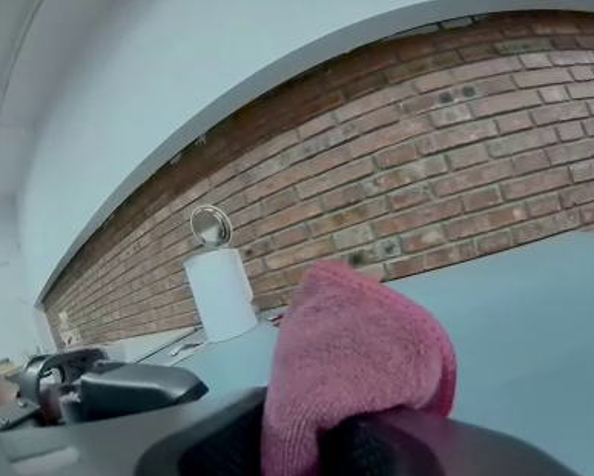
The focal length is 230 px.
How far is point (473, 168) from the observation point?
0.514m

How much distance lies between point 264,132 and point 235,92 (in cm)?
15.1

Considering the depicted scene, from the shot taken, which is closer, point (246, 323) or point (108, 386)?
point (108, 386)

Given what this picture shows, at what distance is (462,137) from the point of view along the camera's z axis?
52.2 centimetres

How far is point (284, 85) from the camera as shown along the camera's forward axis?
2.300ft

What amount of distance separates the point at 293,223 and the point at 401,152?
0.359m

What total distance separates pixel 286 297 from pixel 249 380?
0.440 meters

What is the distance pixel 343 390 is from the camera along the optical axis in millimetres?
67

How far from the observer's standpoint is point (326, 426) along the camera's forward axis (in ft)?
0.204

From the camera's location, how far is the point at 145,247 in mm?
989

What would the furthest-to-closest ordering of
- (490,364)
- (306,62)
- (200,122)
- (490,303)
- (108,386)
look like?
1. (200,122)
2. (306,62)
3. (490,303)
4. (490,364)
5. (108,386)

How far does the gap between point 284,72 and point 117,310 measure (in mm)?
1472

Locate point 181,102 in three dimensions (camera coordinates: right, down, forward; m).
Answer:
(-0.376, -0.463, 0.695)

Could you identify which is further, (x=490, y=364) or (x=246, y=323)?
(x=246, y=323)

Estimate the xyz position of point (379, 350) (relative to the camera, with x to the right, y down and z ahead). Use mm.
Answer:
(32, 42, 78)

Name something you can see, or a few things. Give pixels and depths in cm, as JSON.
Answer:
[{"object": "cloth", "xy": [355, 347], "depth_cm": 8.0}]

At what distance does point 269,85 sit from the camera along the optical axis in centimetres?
65.6

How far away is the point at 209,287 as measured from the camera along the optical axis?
1.723 ft
